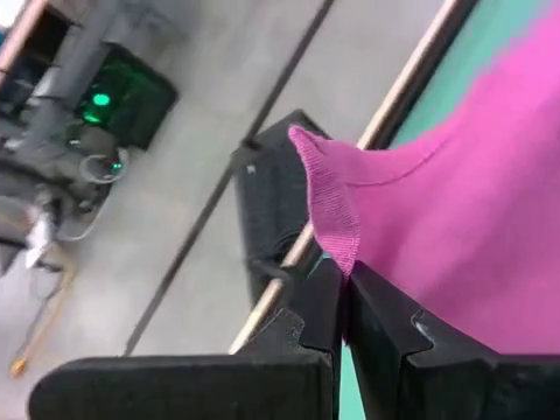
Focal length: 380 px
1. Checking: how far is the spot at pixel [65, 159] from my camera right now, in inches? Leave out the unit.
101.6
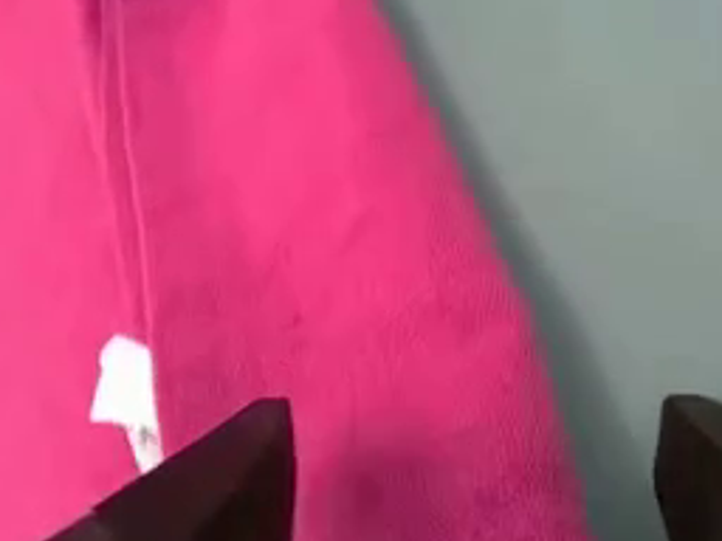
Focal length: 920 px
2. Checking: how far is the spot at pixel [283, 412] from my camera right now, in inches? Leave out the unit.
4.0
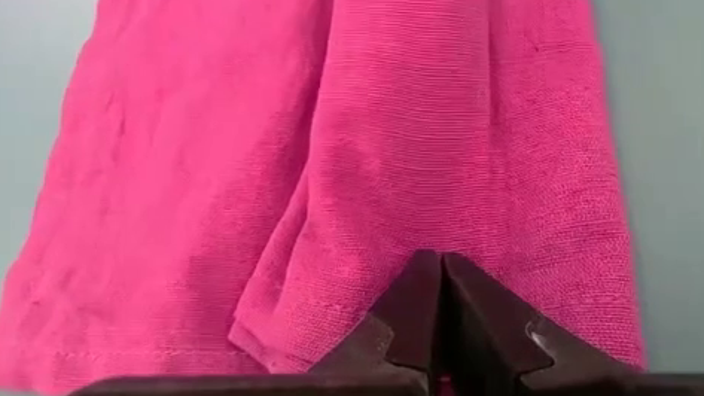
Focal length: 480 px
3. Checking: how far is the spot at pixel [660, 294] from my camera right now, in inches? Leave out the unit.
4.1
